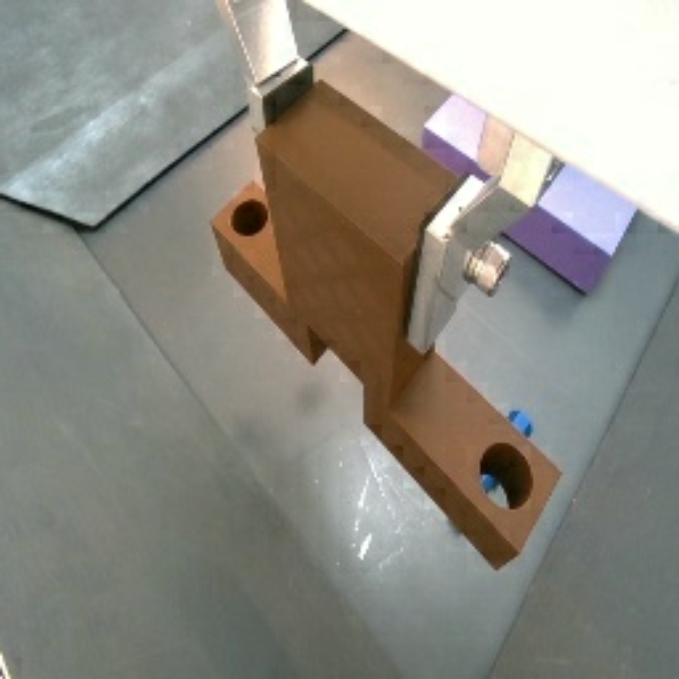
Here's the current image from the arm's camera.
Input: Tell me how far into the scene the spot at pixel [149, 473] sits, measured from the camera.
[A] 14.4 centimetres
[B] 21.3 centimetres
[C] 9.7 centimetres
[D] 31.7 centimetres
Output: [D]
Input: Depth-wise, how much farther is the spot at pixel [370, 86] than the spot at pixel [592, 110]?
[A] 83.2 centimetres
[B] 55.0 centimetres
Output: [B]
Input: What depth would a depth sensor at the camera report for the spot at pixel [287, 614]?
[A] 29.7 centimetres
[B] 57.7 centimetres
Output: [A]
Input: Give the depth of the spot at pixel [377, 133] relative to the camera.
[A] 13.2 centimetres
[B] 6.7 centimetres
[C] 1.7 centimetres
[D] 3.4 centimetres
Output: [A]
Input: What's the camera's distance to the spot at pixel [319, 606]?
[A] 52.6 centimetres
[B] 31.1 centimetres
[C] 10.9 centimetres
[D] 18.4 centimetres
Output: [B]
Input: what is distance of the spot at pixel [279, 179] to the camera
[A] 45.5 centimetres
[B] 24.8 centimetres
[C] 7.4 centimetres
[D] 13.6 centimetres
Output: [D]
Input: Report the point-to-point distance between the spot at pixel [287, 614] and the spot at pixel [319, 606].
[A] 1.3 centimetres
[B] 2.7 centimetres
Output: [B]
